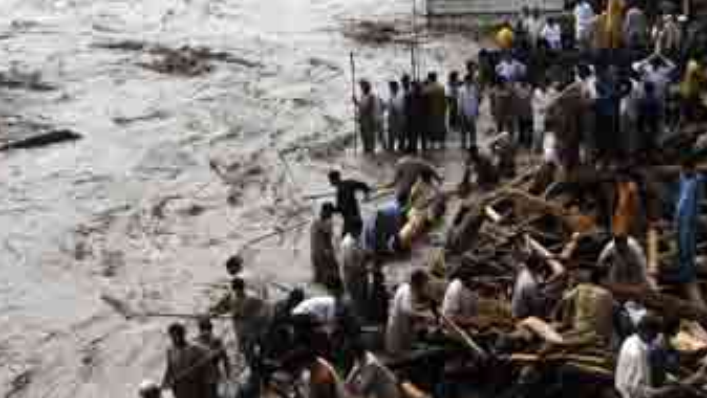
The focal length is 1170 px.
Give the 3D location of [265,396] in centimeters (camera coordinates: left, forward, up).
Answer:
(96, 1265, -216)

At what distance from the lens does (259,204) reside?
20053 millimetres

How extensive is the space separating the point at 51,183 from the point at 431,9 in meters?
11.9

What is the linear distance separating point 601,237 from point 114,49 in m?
20.5

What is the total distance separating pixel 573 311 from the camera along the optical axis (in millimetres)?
12127

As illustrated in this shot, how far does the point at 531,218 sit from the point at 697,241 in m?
2.13

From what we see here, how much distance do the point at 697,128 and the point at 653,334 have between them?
782 centimetres

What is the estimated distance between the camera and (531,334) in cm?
1196

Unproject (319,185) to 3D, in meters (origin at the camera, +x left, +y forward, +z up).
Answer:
(0.60, 20.70, 0.24)

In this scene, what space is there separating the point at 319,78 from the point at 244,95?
6.45ft

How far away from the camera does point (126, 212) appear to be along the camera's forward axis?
2027 cm

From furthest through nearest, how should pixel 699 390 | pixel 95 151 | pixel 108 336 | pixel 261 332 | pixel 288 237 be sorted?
pixel 95 151
pixel 288 237
pixel 108 336
pixel 261 332
pixel 699 390

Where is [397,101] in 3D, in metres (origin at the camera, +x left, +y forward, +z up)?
(-0.78, 21.08, 1.74)

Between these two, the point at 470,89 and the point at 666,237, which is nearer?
the point at 666,237

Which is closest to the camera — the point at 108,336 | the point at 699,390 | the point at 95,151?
the point at 699,390

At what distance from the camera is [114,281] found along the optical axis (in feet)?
57.0

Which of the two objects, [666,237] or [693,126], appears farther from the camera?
[693,126]

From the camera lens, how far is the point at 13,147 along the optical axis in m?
24.0

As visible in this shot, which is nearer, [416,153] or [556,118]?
[556,118]

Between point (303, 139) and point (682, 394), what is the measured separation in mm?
13408

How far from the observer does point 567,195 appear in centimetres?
1616

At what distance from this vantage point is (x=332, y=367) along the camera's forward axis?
11858 mm

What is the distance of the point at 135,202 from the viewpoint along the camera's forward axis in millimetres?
20723
